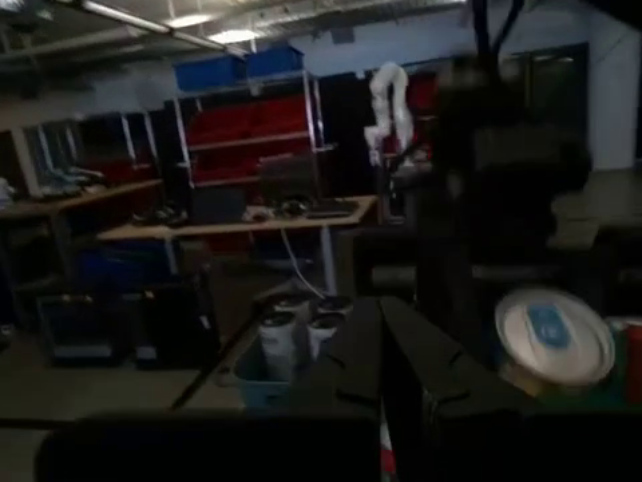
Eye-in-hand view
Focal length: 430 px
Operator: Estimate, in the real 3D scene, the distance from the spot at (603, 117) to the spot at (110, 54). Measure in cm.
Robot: roughly 528 cm
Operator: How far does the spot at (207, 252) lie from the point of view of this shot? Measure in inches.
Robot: roughly 148 in
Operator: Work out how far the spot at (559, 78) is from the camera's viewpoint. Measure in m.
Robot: roughly 4.72 m
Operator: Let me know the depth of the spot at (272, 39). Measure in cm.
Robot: roughly 426 cm
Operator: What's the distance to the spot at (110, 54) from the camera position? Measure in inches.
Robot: roughly 169 in
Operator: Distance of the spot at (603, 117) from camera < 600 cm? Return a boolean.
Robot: true
